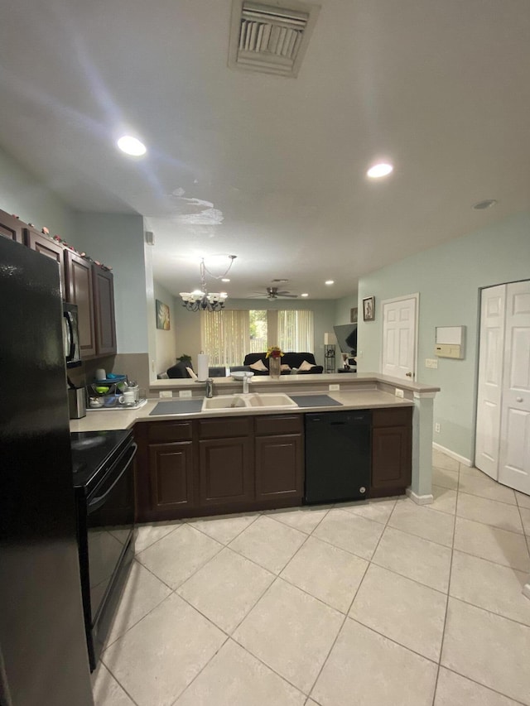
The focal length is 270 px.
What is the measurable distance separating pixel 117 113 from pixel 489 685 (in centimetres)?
311

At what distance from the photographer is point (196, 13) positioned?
37.7 inches

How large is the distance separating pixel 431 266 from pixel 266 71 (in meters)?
3.25

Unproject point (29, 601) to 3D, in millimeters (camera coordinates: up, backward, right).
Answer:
(-603, -667, -572)

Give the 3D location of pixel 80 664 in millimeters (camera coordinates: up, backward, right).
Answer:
(-1031, -909, -610)

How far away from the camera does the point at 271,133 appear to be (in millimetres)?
1548

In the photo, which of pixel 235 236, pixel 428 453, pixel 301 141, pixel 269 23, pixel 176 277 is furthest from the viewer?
pixel 176 277

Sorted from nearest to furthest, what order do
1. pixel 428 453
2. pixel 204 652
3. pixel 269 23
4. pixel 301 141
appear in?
pixel 269 23
pixel 204 652
pixel 301 141
pixel 428 453

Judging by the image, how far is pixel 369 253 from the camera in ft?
12.7

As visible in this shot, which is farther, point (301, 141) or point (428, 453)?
point (428, 453)

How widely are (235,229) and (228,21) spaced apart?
78.3 inches

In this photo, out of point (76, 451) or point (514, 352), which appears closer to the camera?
point (76, 451)

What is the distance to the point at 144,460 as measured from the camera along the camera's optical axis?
83.1 inches

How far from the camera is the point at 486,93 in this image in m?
1.28

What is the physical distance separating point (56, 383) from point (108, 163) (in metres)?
1.67

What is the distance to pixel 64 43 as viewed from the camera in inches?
41.6

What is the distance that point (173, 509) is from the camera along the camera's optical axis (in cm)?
219

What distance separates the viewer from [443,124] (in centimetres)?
147

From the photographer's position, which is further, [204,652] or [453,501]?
[453,501]

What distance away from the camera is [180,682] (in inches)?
46.4

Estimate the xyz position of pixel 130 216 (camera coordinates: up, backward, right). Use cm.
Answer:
(127, -255, -125)

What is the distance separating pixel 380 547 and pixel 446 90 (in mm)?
2664

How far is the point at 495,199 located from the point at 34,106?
3.20 m
